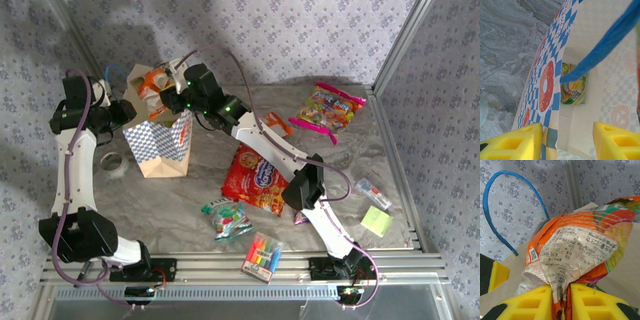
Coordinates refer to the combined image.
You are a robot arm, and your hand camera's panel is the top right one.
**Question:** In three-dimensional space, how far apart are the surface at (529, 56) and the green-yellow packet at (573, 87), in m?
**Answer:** 0.153 m

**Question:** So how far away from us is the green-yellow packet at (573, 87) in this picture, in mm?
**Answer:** 368 mm

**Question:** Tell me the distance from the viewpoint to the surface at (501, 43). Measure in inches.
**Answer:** 13.9 in

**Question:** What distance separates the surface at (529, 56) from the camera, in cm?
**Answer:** 37.4 cm

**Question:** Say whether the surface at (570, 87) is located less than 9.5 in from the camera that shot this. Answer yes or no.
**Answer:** No

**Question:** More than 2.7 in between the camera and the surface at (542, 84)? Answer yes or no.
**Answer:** Yes

